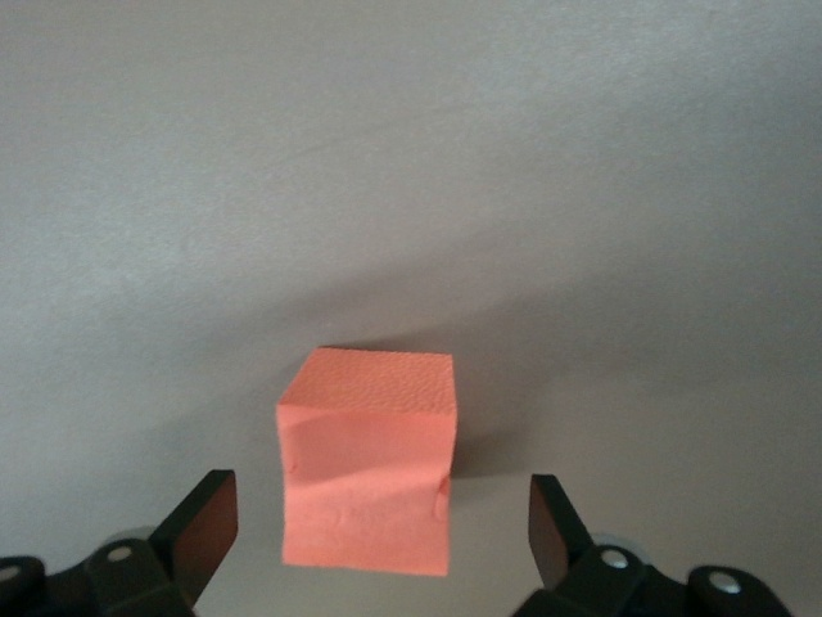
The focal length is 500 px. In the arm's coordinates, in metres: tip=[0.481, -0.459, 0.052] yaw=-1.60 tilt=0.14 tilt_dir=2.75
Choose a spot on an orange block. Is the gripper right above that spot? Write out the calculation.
Orange block: pixel (366, 418)
Where the gripper would land: (383, 502)
Offset right in the image ≈ -0.004 m
Offset up in the image ≈ 0.030 m
Image right, in the arm's axes = (cos(yaw), sin(yaw)) = (cos(-1.60), sin(-1.60)) = (-0.029, -1.000)
Image up, in the arm's axes = (-sin(yaw), cos(yaw)) = (1.000, -0.029)
Move = offset right · image right + offset up · image up = -0.004 · (-0.029, -1.000) + 0.030 · (1.000, -0.029) = (0.030, 0.003) m
Target = tip + move = (0.481, -0.459) + (0.030, 0.003) = (0.511, -0.456) m
Distance to move = √(0.030² + 0.003²) = 0.030 m
Lined up (within 0.02 m)? 0.030 ≥ 0.02, so no
